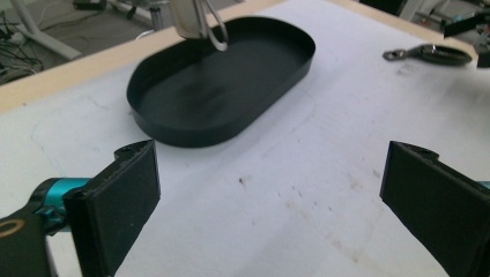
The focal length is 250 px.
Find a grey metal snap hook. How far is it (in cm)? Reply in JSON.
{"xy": [424, 53], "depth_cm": 42.9}
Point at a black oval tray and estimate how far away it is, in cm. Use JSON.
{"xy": [191, 134], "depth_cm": 25.3}
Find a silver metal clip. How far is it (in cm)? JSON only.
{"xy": [199, 22], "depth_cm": 29.3}
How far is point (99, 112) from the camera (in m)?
0.293
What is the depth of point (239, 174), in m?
0.255
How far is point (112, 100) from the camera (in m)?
0.307
